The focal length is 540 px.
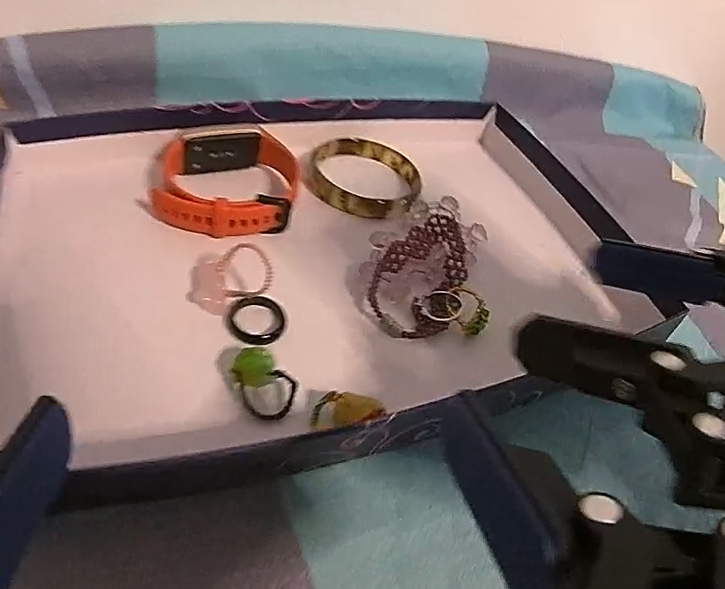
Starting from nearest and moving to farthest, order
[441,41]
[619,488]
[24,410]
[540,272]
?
[24,410] < [619,488] < [540,272] < [441,41]

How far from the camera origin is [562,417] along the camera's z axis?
21.3 centimetres

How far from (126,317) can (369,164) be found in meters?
0.168

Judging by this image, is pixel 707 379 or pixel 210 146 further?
pixel 210 146

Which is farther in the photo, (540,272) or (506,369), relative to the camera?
(540,272)

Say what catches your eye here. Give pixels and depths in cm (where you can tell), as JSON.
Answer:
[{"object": "orange watch", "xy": [224, 185]}, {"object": "black ring", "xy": [257, 319]}, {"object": "purple beaded bracelet", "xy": [414, 269]}, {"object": "green-stone ring", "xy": [261, 379]}, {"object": "gold-brown bangle", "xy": [365, 176]}, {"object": "shallow white-lined box", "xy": [39, 304], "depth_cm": 18.3}]

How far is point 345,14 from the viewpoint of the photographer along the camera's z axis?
0.342 m

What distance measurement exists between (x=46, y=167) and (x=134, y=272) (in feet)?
0.283

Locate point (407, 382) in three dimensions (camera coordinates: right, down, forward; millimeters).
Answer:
(18, 33, 206)

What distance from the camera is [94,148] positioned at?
23.9 cm

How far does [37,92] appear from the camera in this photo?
0.884ft

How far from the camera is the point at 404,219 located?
0.268 m

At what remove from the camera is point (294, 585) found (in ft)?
0.476

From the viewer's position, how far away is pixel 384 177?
296 mm

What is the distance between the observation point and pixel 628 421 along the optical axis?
0.717ft

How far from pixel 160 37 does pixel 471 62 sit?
0.235 m

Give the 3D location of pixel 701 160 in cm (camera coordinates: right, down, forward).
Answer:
(35.8, -12.5, 47.0)

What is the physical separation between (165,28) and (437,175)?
0.623ft
